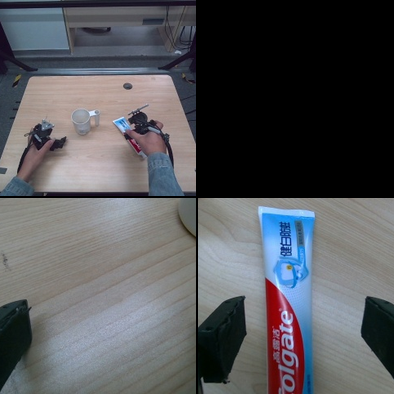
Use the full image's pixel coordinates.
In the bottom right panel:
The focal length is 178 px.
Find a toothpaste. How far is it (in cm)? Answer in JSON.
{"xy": [289, 299], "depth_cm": 14.9}
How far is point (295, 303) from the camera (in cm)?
14.9
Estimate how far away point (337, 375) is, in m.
0.17
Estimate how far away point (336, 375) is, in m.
0.17
